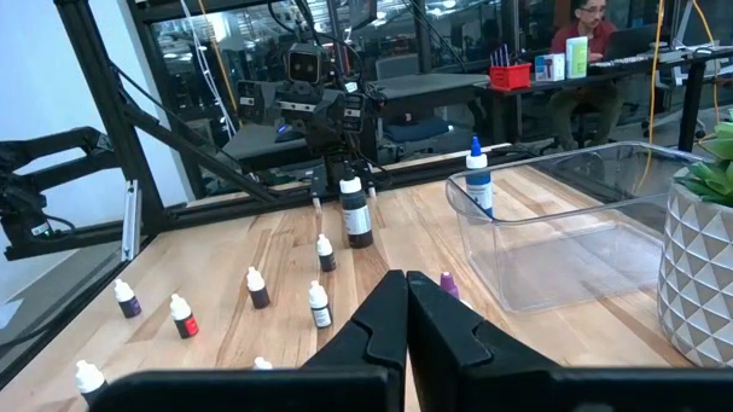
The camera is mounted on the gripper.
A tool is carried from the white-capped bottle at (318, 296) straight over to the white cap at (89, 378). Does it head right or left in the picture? left
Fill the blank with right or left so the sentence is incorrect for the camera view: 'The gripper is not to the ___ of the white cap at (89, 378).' right
